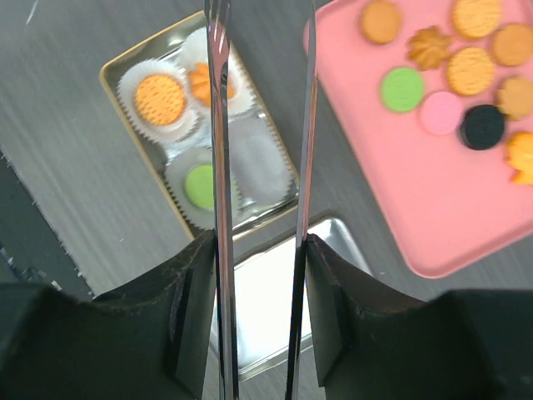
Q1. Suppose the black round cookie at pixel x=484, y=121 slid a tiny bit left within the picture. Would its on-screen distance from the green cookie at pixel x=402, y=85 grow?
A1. no

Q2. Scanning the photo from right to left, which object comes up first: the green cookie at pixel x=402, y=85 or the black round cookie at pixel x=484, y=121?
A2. the black round cookie

